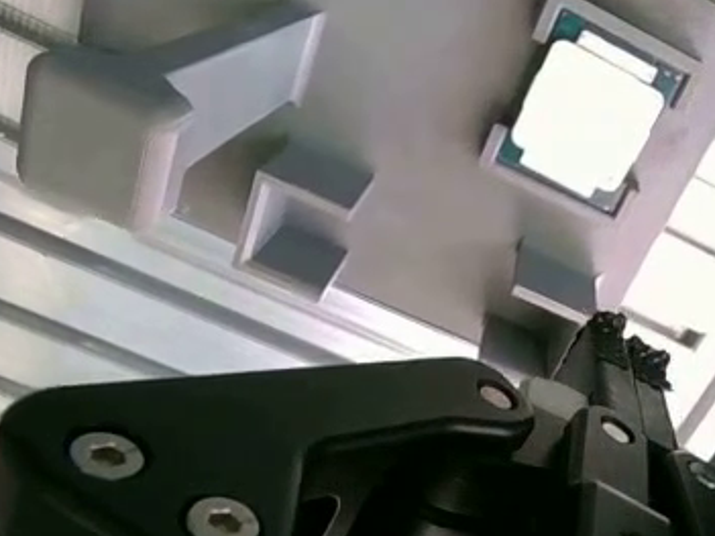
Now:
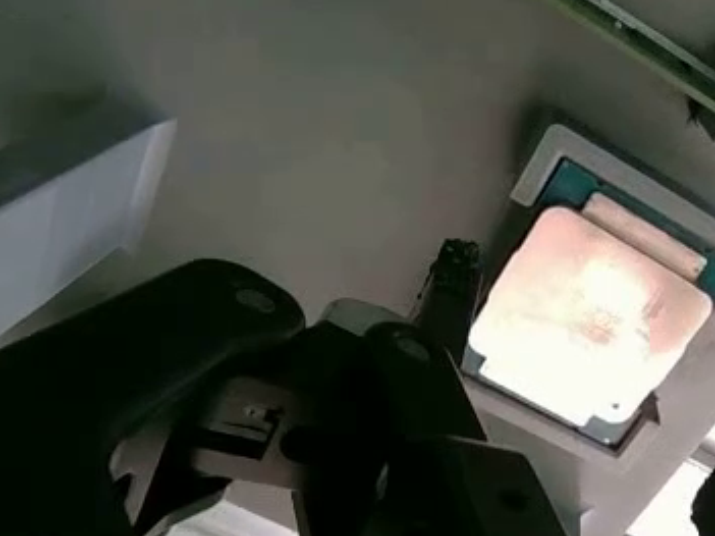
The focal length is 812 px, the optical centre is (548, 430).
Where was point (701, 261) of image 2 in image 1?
[654, 71]
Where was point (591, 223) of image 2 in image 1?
[583, 50]
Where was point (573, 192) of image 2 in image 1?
[570, 30]
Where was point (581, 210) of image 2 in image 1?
[576, 42]
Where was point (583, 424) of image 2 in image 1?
[590, 196]
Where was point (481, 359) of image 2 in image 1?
[521, 151]
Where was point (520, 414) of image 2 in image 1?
[549, 191]
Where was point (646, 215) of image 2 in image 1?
[616, 42]
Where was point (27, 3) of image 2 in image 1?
out of view
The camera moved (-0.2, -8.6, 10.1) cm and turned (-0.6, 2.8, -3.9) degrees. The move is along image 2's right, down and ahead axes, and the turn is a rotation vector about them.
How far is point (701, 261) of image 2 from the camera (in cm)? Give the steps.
Match in image 1: (654, 71)
Lens distortion: small
With the camera's turn undone = (654, 71) rotated by (0.6, -2.8, 3.9) degrees = (639, 70)
Shift in y = 70 - 261 = -191 px
Pixels from centre = 70 - 430 = -360 px
Depth = (focal length · move down - pixels from centre · move ahead) / shift = (812 · (-8.6) - (-360) · 10.1) / (-191) = (-6983.2 - (-3636)) / (-191) = -3347.2 / (-191) = 17.5 cm
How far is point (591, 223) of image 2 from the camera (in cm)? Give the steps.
Match in image 1: (583, 50)
Lens distortion: small
With the camera's turn undone = (583, 50) rotated by (0.6, -2.8, 3.9) degrees = (570, 42)
Shift in y = 42 - 223 = -181 px
Pixels from centre = 42 - 430 = -388 px
Depth = (focal length · move down - pixels from centre · move ahead) / shift = (812 · (-8.6) - (-388) · 10.1) / (-181) = (-6983.2 - (-3918.8)) / (-181) = -3064.4 / (-181) = 16.9 cm
